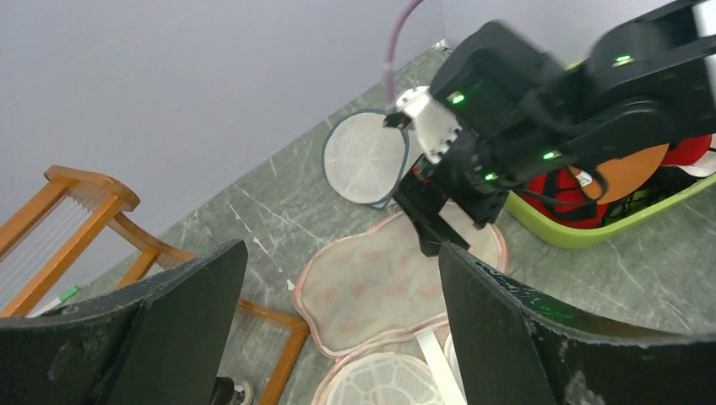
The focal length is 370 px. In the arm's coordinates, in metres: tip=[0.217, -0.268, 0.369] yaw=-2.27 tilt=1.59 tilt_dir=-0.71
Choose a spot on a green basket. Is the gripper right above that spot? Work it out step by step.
Green basket: pixel (562, 236)
Where the gripper would land: below the picture
Error right in the picture: about 0.198 m
Error up in the picture: about 0.178 m
Picture right, in the arm's axes = (cos(yaw), sin(yaw)) = (cos(-2.27), sin(-2.27)) = (-0.644, -0.765)
Picture up, in the arm's axes = (-sin(yaw), cos(yaw)) = (0.765, -0.644)
Move = error right * picture right + error up * picture up = 0.198 * (-0.644, -0.765) + 0.178 * (0.765, -0.644) = (0.009, -0.266) m
Target = tip + move = (0.217, -0.268) + (0.009, -0.266) = (0.226, -0.534) m
Distance to move = sqrt(0.009^2 + (-0.266)^2) = 0.266 m
Lined up (within 0.02 m)? 0.266 >= 0.02, so no
